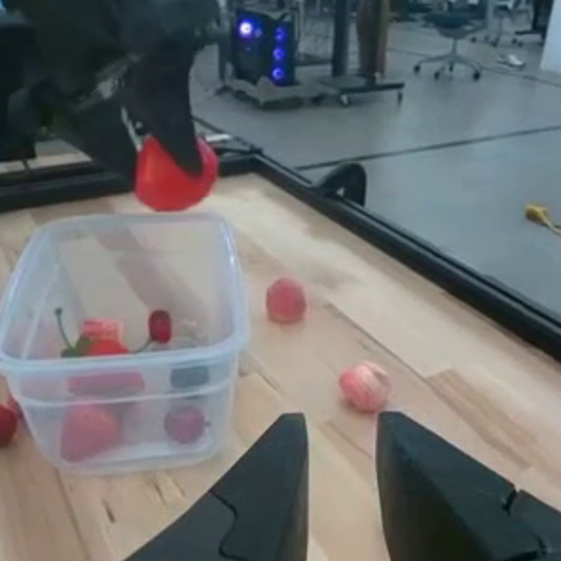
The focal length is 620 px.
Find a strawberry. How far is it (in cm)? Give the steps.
Location: (93, 423)
Endpoints: (63, 434), (120, 434)
Size in the image = 120 - 63 = 57 px
Physical size ≈ 2.7 cm
Depth = focal length × physical size / size in the image = 620 × 2.7 / 57 = 29.4 cm
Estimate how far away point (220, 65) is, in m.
4.79
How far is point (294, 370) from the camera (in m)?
0.41
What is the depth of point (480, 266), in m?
2.50
